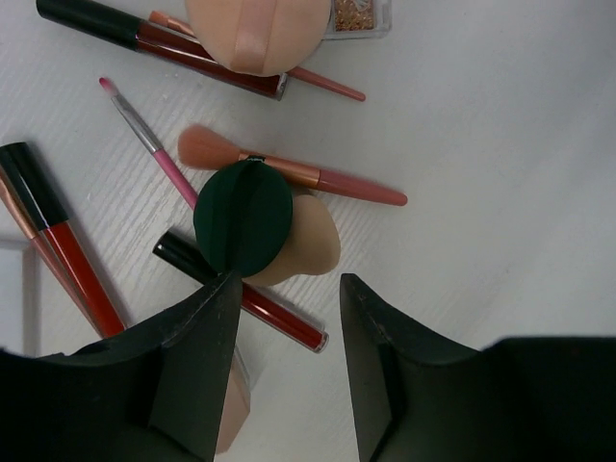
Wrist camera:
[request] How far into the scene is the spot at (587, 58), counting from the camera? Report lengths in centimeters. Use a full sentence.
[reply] The z-distance from the camera to the spot at (587, 58) is 19.7 cm.
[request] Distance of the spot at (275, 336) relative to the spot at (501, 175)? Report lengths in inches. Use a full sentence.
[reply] As the crow flies, the spot at (501, 175) to the spot at (275, 336) is 6.1 in.
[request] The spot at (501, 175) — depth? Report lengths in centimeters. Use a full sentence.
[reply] The camera is separated from the spot at (501, 175) by 20.7 cm.
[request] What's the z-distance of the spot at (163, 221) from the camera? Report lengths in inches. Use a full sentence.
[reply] The camera sees the spot at (163, 221) at a depth of 7.3 in.
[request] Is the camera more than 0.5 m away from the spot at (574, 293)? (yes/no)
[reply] no
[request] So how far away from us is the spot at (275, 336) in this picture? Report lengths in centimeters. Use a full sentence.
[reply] The z-distance from the camera to the spot at (275, 336) is 21.1 cm.
